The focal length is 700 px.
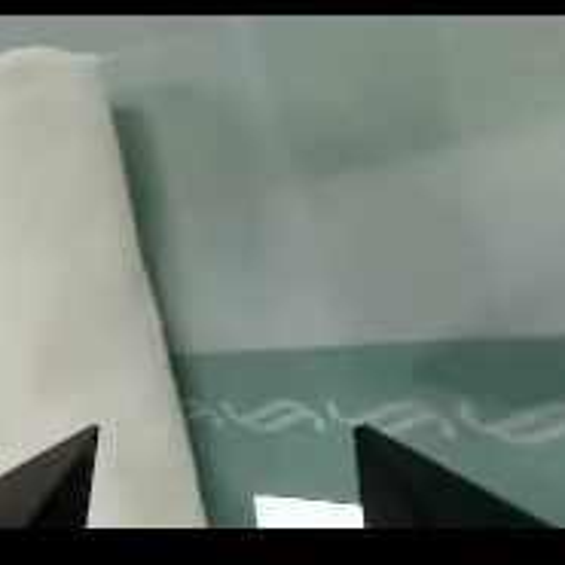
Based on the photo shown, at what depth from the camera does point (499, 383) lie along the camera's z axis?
0.494ft

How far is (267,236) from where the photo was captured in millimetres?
172

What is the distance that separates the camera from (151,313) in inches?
7.80

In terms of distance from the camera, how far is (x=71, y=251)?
0.19 metres

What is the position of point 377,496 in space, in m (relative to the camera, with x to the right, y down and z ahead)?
(0.024, 0.054, 0.176)

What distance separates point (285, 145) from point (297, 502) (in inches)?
3.87

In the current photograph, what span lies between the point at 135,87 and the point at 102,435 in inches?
4.04

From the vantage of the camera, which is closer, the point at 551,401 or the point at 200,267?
the point at 551,401

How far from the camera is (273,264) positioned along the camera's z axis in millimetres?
173

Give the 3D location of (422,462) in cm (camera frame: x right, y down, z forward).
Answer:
(3.3, 4.2, 16.5)

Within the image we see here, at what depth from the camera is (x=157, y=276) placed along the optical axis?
19.6cm

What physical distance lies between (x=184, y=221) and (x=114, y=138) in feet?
0.10

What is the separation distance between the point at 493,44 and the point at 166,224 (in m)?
0.09

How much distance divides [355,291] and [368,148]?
33 mm

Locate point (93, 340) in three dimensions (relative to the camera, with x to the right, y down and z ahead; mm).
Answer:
(-55, 17, 200)

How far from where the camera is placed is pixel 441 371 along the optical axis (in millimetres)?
157

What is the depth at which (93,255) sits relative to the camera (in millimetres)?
193

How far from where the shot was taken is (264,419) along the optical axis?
7.53 inches

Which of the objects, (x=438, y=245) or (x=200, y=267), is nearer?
(x=438, y=245)

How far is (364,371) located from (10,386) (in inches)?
4.54
